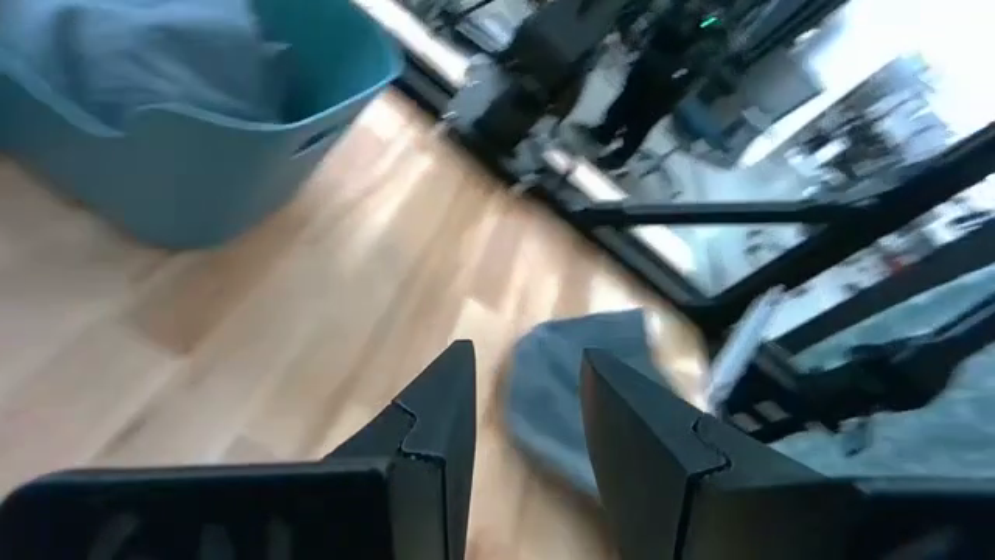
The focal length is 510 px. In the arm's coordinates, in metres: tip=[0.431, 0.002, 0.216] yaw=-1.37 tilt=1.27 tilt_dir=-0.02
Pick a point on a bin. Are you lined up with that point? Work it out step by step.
Bin: pixel (202, 115)
Where the gripper would land if lowered straight down: below the image
Error right in the image ≈ -0.112 m
Error up in the image ≈ 0.135 m
Image right, in the arm's axes = (cos(yaw), sin(yaw)) = (cos(-1.37), sin(-1.37)) = (0.199, -0.980)
Image up, in the arm's axes = (-sin(yaw), cos(yaw)) = (0.980, 0.199)
Move = error right · image right + error up · image up = -0.112 · (0.199, -0.980) + 0.135 · (0.980, 0.199) = (0.110, 0.137) m
Goal = tip + move = (0.431, 0.002) + (0.110, 0.137) = (0.541, 0.139) m
Distance to move = √(0.110² + 0.137²) = 0.176 m
Lined up (within 0.02 m)? 0.176 ≥ 0.02, so no
